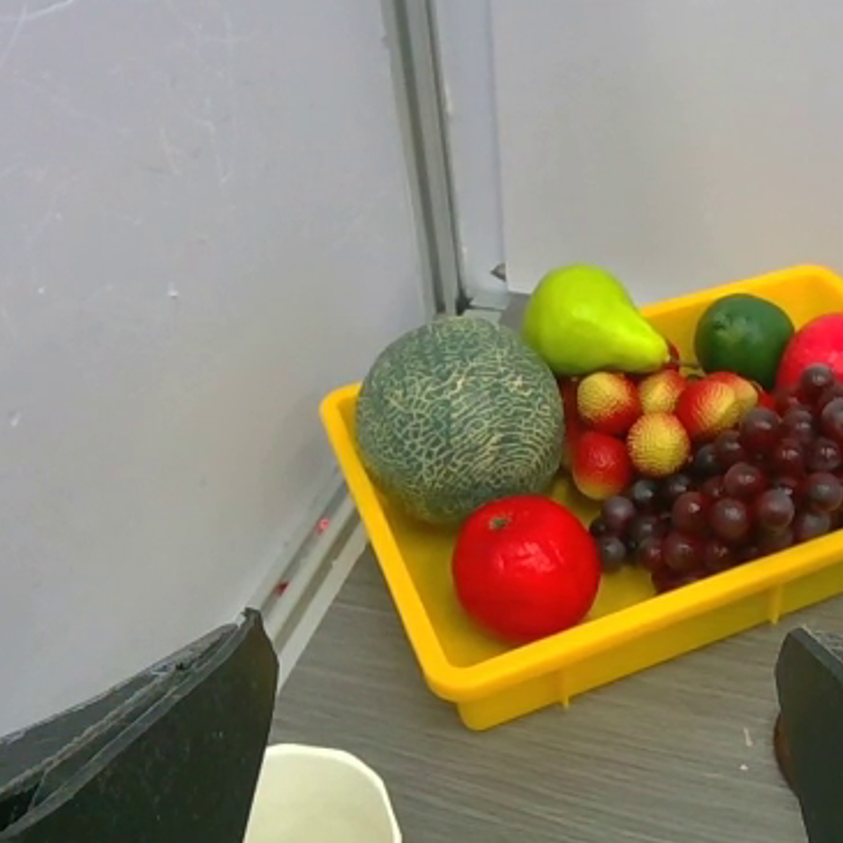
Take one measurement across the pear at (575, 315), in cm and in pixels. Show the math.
Real span ≈ 6.9 cm
Edge pixels: (546, 278), (619, 370)
Span in the image = √((619 − 546)² + (370 − 278)²) = 117 px
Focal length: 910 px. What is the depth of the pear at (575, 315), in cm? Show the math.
Distance = focal length × real span / span in the image = 910 × 6.9 / 117 = 53.7 cm
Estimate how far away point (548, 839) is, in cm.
41.5
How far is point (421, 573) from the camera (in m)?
0.521
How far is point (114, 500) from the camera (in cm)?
44.0
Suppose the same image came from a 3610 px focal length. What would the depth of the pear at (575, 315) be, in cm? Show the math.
Distance = focal length × real span / span in the image = 3610 × 6.9 / 117 = 212.9 cm
